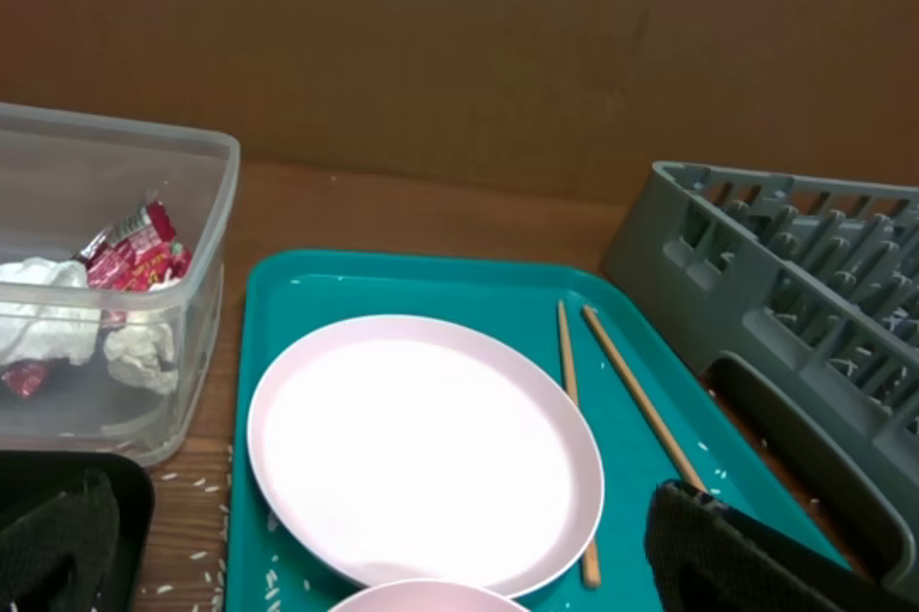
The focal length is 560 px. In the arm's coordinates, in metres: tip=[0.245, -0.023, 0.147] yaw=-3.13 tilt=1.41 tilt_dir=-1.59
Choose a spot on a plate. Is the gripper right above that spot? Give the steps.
Plate: at (426, 464)
Going straight down, the gripper lands: below the image
Gap right in the image ≈ 0.052 m
Gap up in the image ≈ 0.135 m
Image right, in the arm's axes = (cos(yaw), sin(yaw)) = (cos(-3.13), sin(-3.13)) = (-1.000, -0.012)
Image up, in the arm's axes = (-sin(yaw), cos(yaw)) = (0.012, -1.000)
Move = gap right × image right + gap up × image up = 0.052 × (-1.000, -0.012) + 0.135 × (0.012, -1.000) = (-0.050, -0.136) m
Goal = tip + move = (0.245, -0.023) + (-0.050, -0.136) = (0.195, -0.159) m
Length of the move = √((-0.050)² + (-0.136)²) = 0.145 m
Lined up (within 0.02 m)? 0.145 ≥ 0.02, so no
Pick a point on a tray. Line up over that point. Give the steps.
Tray: at (316, 288)
Going straight down, the gripper lands: below the image
Gap right in the image ≈ -0.024 m
Gap up in the image ≈ 0.288 m
Image right, in the arm's axes = (cos(yaw), sin(yaw)) = (cos(-3.13), sin(-3.13)) = (-1.000, -0.012)
Image up, in the arm's axes = (-sin(yaw), cos(yaw)) = (0.012, -1.000)
Move = gap right × image right + gap up × image up = -0.024 × (-1.000, -0.012) + 0.288 × (0.012, -1.000) = (0.027, -0.288) m
Goal = tip + move = (0.245, -0.023) + (0.027, -0.288) = (0.272, -0.311) m
Length of the move = √(0.027² + (-0.288)²) = 0.289 m
Lined up to begin with (within 0.02 m)? 0.289 ≥ 0.02, so no
